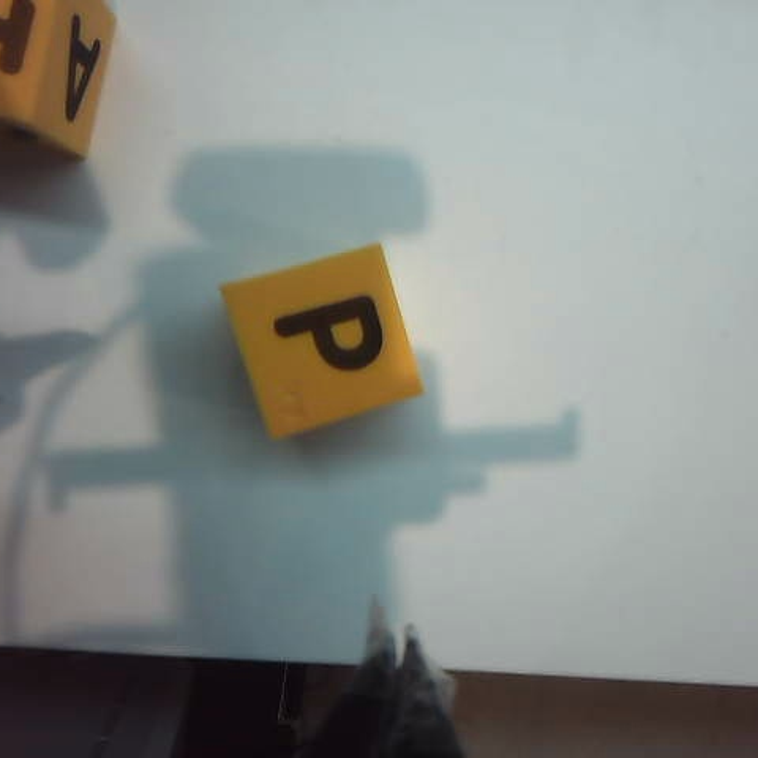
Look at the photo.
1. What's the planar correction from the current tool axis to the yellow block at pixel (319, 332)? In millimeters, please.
38 mm to the left and 23 mm down.
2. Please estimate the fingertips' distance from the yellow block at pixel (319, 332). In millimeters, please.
140 mm.
